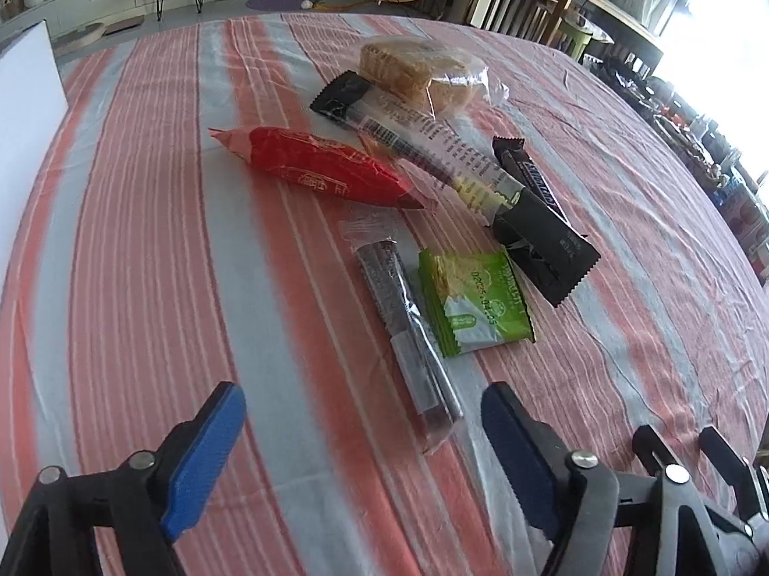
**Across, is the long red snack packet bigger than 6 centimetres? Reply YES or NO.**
NO

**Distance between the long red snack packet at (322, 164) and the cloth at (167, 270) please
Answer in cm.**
9 centimetres

